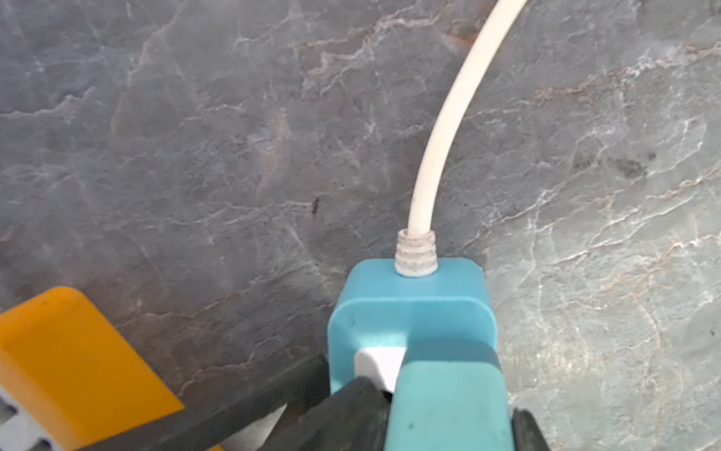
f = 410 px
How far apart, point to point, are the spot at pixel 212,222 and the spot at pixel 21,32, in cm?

about 7.8 cm

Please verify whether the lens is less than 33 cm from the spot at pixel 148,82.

yes

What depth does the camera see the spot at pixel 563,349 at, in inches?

about 5.7 in

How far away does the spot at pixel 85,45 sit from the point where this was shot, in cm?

about 14.8 cm

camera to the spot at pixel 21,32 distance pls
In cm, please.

about 15.1 cm

